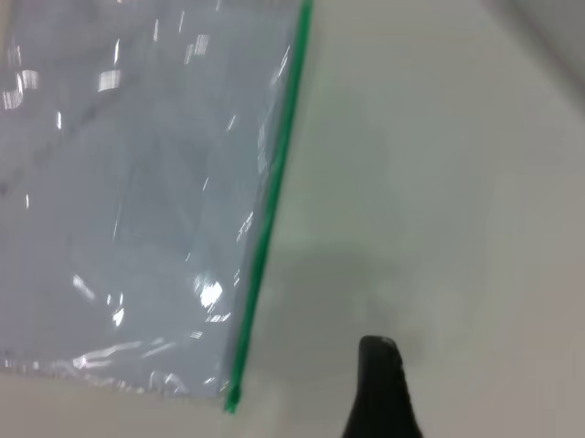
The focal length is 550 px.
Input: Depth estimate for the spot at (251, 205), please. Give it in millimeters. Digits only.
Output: 477
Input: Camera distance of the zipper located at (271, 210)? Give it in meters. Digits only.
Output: 0.480
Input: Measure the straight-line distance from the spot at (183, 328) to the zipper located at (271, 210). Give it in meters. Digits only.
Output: 0.124
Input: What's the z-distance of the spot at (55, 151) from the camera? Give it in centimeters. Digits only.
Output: 46.0
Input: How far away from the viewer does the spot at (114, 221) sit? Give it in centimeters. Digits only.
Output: 46.3
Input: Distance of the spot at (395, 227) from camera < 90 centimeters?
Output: Yes
